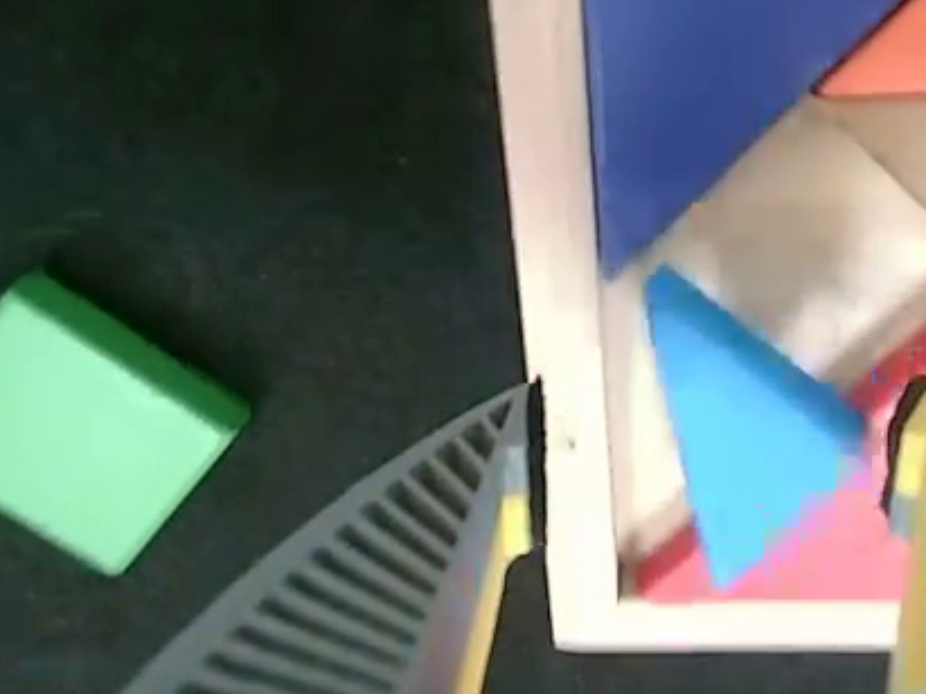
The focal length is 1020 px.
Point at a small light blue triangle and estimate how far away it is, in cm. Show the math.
Pixel: (742, 424)
Endpoints: (674, 431), (837, 392)
Apparent size = sqrt((837 - 674)**2 + (431 - 392)**2) = 168 px
Physical size ~ 2.2 cm
Distance from the camera = focal length * physical size / apparent size = 1020 * 2.2 / 168 = 13.4 cm
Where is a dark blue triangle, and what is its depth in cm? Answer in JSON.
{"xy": [719, 7], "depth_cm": 12.0}
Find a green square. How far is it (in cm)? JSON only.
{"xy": [73, 451], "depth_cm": 14.7}
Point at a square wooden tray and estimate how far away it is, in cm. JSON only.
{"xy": [528, 70], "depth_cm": 12.5}
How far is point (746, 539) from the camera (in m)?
0.140
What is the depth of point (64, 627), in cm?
17.7
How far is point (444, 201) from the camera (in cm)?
13.8
